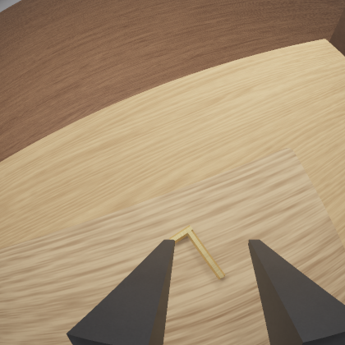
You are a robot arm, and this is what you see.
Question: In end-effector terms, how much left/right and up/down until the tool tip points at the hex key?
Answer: left 7 mm, then down 72 mm

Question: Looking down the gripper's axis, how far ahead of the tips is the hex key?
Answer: 96 mm

